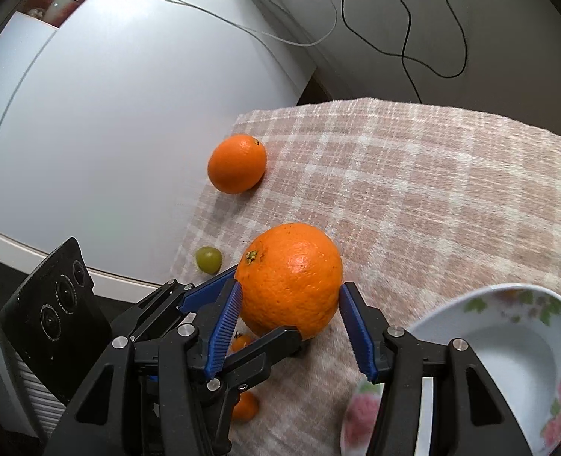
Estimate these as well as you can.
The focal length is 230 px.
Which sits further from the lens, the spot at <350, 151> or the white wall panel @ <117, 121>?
white wall panel @ <117, 121>

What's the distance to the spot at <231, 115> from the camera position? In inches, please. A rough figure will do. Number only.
15

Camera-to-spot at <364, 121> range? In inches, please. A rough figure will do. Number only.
8

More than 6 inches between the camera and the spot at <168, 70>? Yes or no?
yes

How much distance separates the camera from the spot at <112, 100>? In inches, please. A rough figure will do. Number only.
9

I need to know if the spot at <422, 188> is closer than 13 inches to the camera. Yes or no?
yes

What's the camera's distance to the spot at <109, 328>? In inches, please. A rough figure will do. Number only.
5

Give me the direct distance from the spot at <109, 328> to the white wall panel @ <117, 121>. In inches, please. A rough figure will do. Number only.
11

